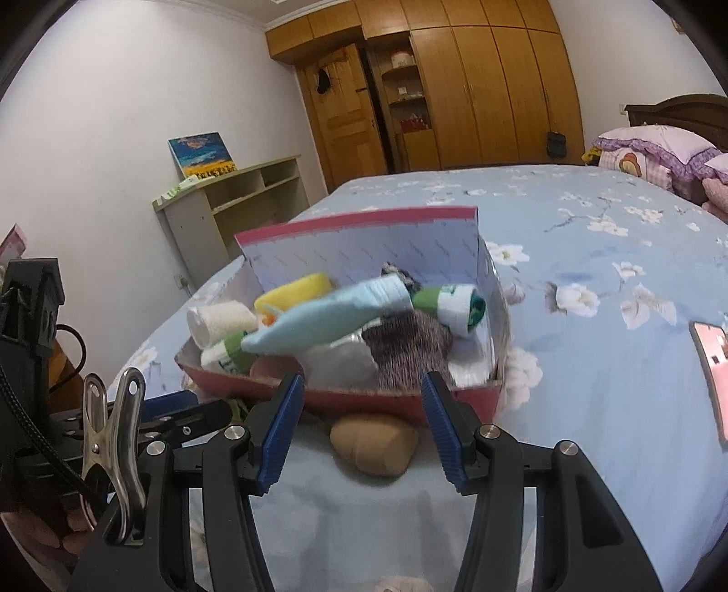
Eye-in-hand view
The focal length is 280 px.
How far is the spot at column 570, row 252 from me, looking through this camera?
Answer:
315 millimeters.
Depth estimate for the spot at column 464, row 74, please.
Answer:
1829 millimeters.
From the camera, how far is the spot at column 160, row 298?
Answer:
1235 millimeters.
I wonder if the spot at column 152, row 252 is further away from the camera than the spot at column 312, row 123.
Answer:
No.
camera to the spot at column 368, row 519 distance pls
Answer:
133 millimeters.
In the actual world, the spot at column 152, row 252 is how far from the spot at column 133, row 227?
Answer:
186 millimeters.
